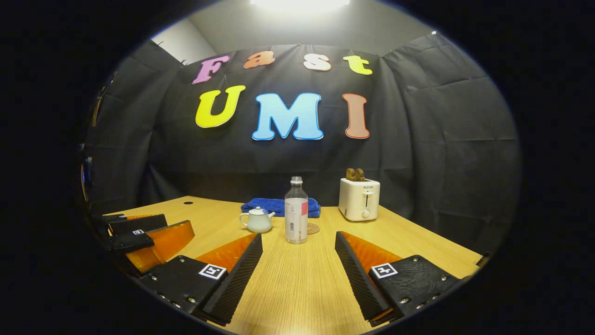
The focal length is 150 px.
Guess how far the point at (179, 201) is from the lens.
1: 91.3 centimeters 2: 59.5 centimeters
2
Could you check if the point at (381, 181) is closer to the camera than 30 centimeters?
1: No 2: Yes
1
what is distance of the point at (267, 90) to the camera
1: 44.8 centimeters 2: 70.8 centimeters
2
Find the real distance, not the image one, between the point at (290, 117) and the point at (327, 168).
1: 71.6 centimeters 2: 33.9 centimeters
2
